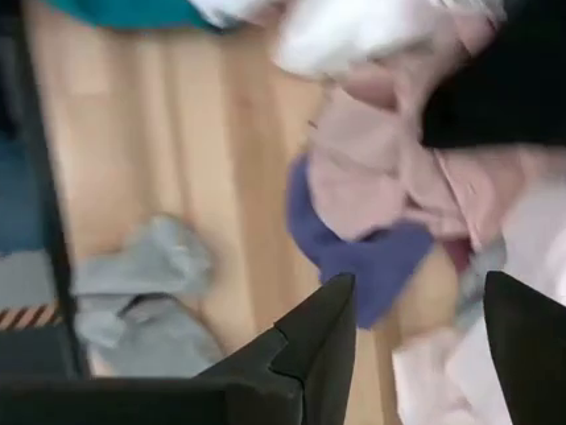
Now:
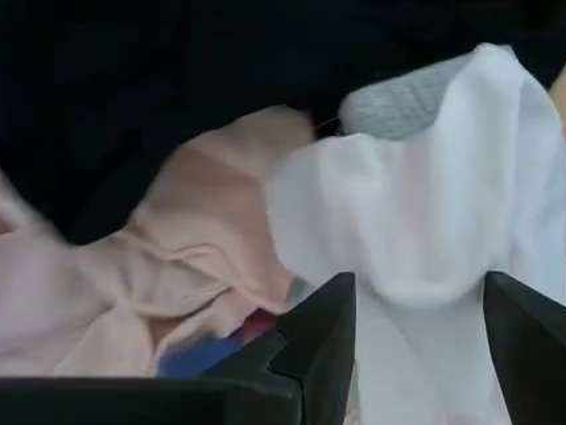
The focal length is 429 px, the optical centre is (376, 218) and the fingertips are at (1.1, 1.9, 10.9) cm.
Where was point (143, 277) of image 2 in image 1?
[423, 174]
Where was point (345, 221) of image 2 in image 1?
out of view
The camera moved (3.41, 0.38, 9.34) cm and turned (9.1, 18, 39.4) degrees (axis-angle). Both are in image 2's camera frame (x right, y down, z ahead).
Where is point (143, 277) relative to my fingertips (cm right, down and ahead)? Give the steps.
In image 1: (423, 174)
Lens distortion: small
Corrected for the turn = (423, 174) rotated by (-9.1, -18, -39.4) degrees = (281, 263)
Parallax in x = 281 - 143 = 138 px
Pixels from centre = 281 - 376 = -95 px
Depth = (focal length * move right - pixels from centre * move ahead) / parallax = (429 * 3.41 - (-95) * 9.34) / 138 = (1462.89 - (-887.3)) / 138 = 2350.19 / 138 = 17.0 cm
Right of the camera = (x - centre x) * depth / focal length = (143 - 376) * 17.0 / 429 = -9.2 cm
Down from the camera = (y - centre y) * depth / focal length = (277 - 218) * 17.0 / 429 = 2.3 cm
Offset = (right, down, depth) - fingertips = (-9.2, 2.3, 17.0) - (1.1, 1.9, 10.9) = (-10.3, 0.4, 6.1) cm
Between the fingers? no
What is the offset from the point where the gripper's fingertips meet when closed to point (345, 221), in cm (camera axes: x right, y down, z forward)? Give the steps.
In image 1: out of view, so can't triangulate
Estimated depth ~ 11.7 cm
Right of the camera = (x - centre x) * depth / focal length = (345 - 376) * 11.7 / 429 = -0.8 cm
Down from the camera = (y - centre y) * depth / focal length = (221 - 218) * 11.7 / 429 = 0.1 cm
Offset = (right, down, depth) - fingertips = (-0.8, 0.1, 11.7) - (1.1, 1.9, 10.9) = (-1.9, -1.8, 0.8) cm
Between the fingers? maybe
